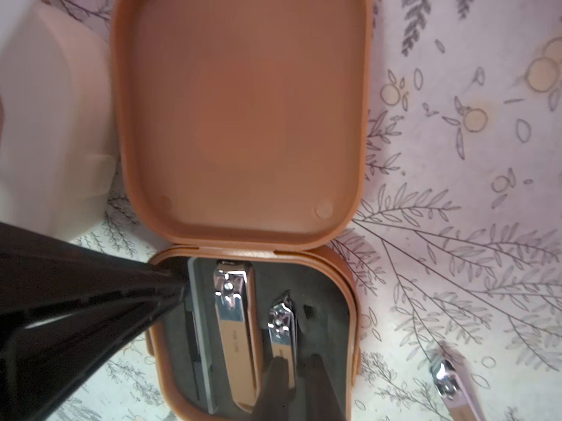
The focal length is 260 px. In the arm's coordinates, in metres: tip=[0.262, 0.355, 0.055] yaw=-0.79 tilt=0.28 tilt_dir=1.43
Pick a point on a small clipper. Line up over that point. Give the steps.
Small clipper: at (282, 319)
Spot straight below the gripper: (308, 322)
Offset right in the image ≈ -0.012 m
Offset up in the image ≈ 0.001 m
Image right, in the arm's axes = (cos(yaw), sin(yaw)) = (cos(-0.79), sin(-0.79)) = (0.704, -0.710)
Image up, in the arm's axes = (-sin(yaw), cos(yaw)) = (0.710, 0.704)
Move = offset right × image right + offset up × image up = -0.012 × (0.704, -0.710) + 0.001 × (0.710, 0.704) = (-0.008, 0.009) m
Target = tip + move = (0.262, 0.355) + (-0.008, 0.009) = (0.254, 0.364) m
Length of the move = √((-0.008)² + 0.009²) = 0.012 m
Lined up already (within 0.02 m)? 0.012 < 0.02, so yes
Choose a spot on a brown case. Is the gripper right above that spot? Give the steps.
Brown case: at (241, 87)
Spot straight below the gripper: (308, 322)
Offset right in the image ≈ -0.029 m
Offset up in the image ≈ 0.098 m
Image right, in the arm's axes = (cos(yaw), sin(yaw)) = (cos(-0.79), sin(-0.79)) = (0.704, -0.710)
Image up, in the arm's axes = (-sin(yaw), cos(yaw)) = (0.710, 0.704)
Move = offset right × image right + offset up × image up = -0.029 × (0.704, -0.710) + 0.098 × (0.710, 0.704) = (0.049, 0.090) m
Target = tip + move = (0.262, 0.355) + (0.049, 0.090) = (0.311, 0.445) m
Length of the move = √(0.049² + 0.090²) = 0.102 m
Lined up (within 0.02 m)? 0.102 ≥ 0.02, so no
